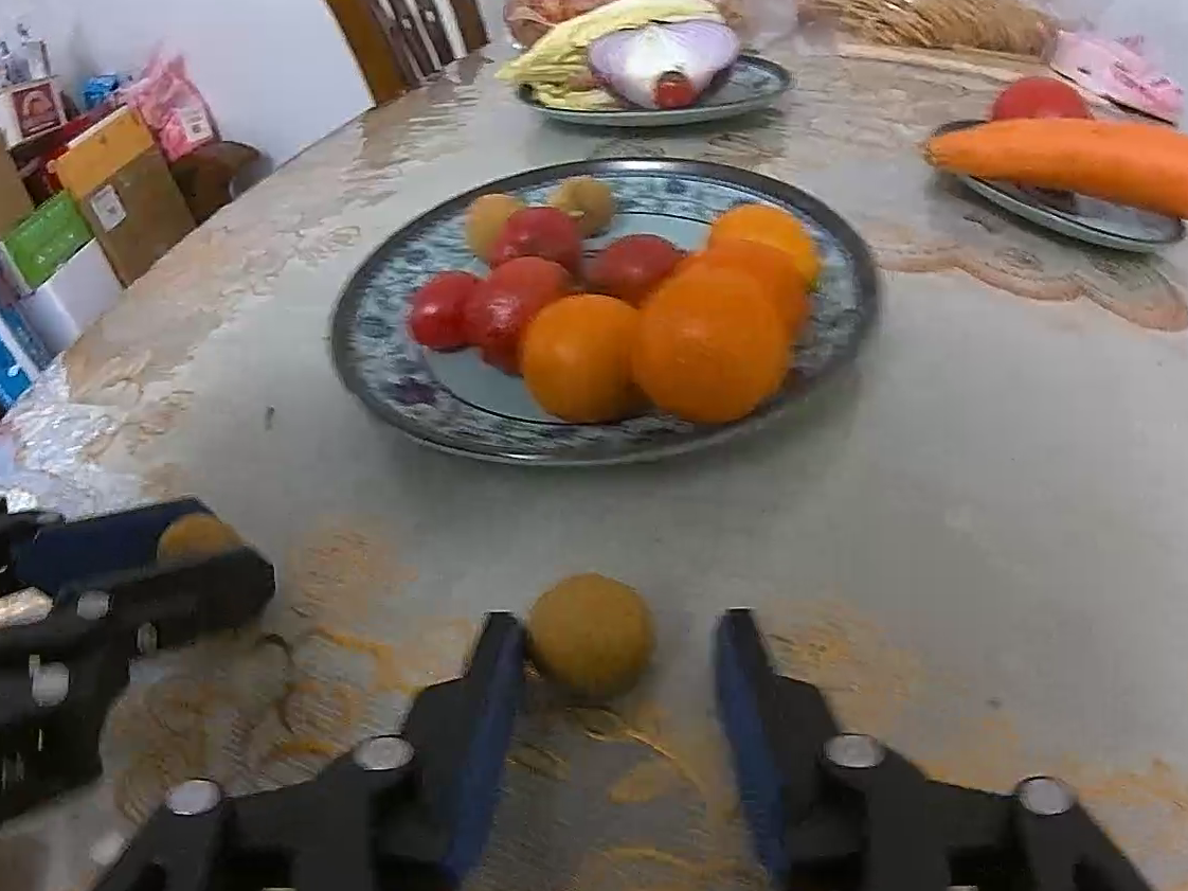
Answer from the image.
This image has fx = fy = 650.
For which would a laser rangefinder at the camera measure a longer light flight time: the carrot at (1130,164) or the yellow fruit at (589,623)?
The carrot
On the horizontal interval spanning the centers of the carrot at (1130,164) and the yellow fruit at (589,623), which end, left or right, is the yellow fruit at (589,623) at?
Left
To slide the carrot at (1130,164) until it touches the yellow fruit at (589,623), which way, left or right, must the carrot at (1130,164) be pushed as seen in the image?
Left
